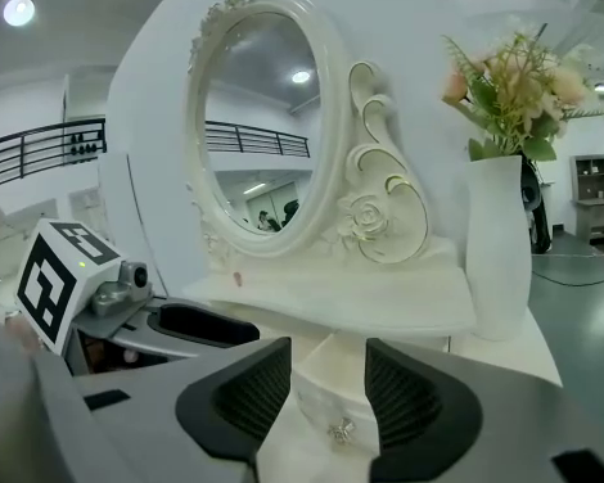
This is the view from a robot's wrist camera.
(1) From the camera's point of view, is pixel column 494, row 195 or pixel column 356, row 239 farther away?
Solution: Pixel column 356, row 239.
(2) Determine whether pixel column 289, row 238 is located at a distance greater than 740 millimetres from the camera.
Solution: No.
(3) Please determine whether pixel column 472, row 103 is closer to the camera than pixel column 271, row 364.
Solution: No.
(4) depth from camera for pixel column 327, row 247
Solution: 351 millimetres.
